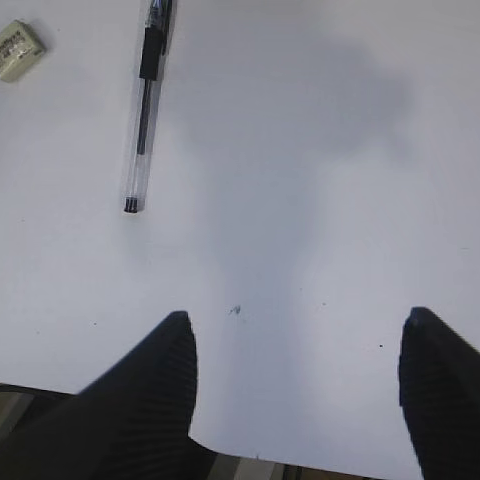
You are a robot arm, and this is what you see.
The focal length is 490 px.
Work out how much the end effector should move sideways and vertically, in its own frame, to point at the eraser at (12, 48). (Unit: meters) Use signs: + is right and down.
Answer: -0.166, -0.045
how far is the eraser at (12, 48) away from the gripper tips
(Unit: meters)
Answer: 0.279
